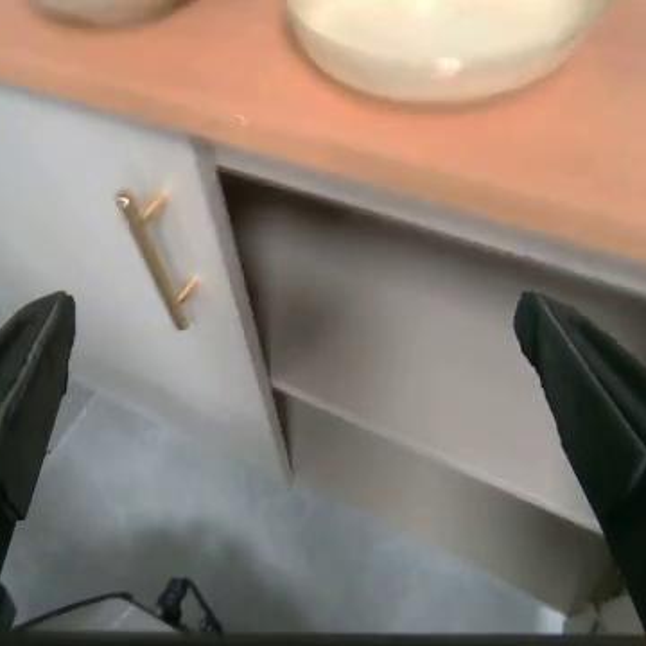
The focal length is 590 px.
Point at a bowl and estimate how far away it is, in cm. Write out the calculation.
Location: (415, 51)
Edges: (304, 52), (573, 52)
Apparent size = 573 - 304 = 269 px
Real size ≈ 10.2 cm
Distance from the camera = focal length · real size / apparent size = 590 · 10.2 / 269 = 22.4 cm
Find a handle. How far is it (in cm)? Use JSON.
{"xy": [140, 216], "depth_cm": 34.2}
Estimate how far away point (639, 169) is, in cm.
20.1
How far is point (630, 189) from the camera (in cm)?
19.7
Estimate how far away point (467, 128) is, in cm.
21.9
